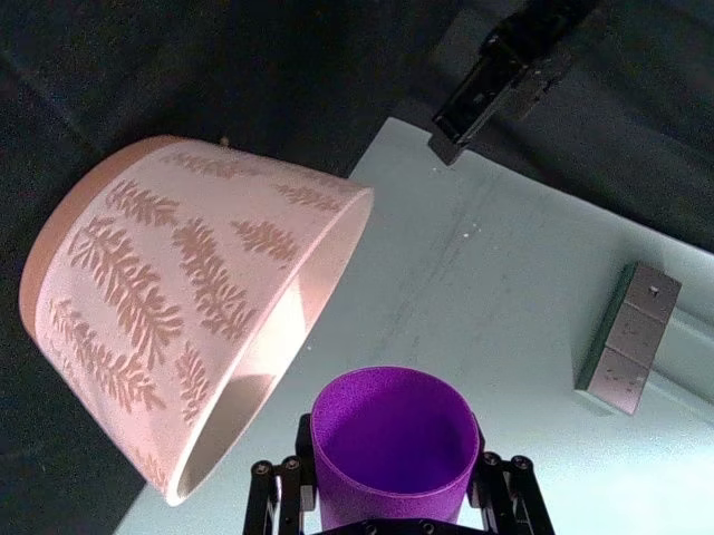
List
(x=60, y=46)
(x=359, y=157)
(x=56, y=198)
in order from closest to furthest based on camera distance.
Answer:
(x=60, y=46)
(x=56, y=198)
(x=359, y=157)

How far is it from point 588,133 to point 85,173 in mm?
808

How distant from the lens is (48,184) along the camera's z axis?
130mm

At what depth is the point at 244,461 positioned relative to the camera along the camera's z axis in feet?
2.318

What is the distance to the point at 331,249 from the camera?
21.6 cm

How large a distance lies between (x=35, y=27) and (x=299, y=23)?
13.8 cm

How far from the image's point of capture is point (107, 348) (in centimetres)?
12.3

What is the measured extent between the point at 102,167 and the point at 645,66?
76.6 cm

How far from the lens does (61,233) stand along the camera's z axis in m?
0.132

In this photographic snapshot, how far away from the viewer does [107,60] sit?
0.414 ft

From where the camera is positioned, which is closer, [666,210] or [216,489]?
[216,489]

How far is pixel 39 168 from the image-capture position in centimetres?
12.5

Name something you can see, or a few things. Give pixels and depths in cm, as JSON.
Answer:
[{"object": "leaf-patterned bowl", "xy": [169, 279], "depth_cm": 12.0}, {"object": "cup", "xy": [393, 446], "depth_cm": 16.4}]

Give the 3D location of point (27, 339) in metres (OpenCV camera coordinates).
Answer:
(-0.121, 0.026, 0.160)

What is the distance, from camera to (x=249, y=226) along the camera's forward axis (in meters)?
0.126

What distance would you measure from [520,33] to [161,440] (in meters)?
0.216

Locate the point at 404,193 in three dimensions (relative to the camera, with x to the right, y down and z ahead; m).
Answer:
(0.092, -0.142, 0.834)

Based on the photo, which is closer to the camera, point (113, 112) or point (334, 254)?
point (113, 112)
